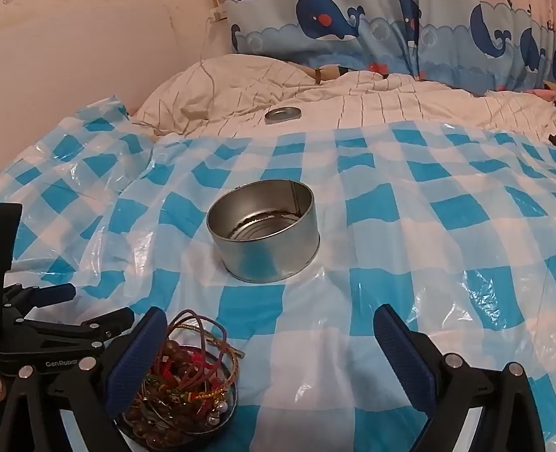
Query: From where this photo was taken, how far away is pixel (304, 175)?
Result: 34.4 centimeters
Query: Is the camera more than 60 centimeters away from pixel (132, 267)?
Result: No
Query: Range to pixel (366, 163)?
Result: 32.1 centimeters
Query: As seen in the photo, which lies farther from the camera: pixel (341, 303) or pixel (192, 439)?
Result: Pixel (341, 303)
